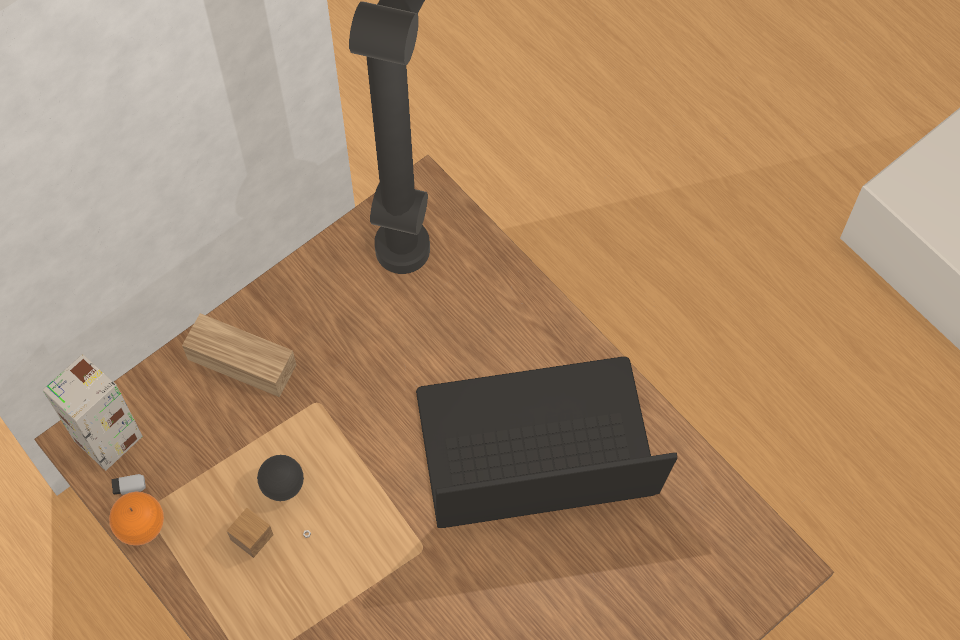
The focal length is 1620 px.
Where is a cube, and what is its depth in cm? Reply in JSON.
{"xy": [250, 532], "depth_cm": 228.9}
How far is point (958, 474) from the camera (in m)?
3.234
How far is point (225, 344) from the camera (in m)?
2.404
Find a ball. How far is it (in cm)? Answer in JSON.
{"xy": [280, 477], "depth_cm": 230.2}
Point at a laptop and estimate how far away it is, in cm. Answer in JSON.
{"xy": [537, 440], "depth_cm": 238.3}
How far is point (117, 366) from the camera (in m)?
2.988
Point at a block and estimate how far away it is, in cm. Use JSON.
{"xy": [239, 355], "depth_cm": 239.7}
